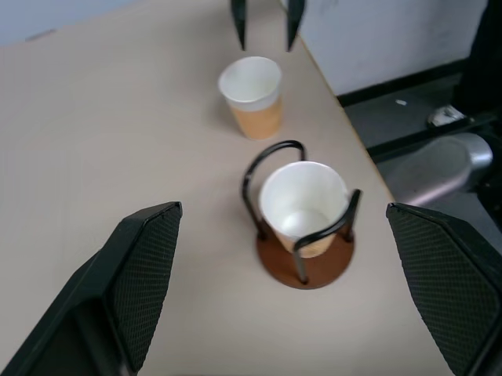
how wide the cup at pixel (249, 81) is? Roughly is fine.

Around 6 centimeters

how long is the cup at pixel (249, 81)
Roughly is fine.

Around 10 centimeters

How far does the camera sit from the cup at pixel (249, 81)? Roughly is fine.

Around 36 centimeters

